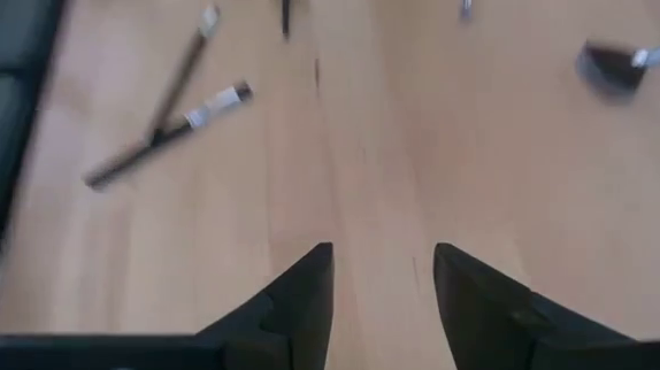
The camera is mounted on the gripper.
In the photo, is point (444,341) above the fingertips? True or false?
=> False.
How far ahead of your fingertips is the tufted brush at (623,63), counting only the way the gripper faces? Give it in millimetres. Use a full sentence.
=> Measured along the approach axis, the fingertips are short of the tufted brush at (623,63) by 176 millimetres.
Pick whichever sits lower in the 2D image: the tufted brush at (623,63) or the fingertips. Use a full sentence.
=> In the 2D image, the fingertips appear lower than the tufted brush at (623,63).
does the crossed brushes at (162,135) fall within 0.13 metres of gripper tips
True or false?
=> false
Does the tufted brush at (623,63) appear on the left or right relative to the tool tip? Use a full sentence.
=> The lateral correction needed for the tufted brush at (623,63) is to the right.
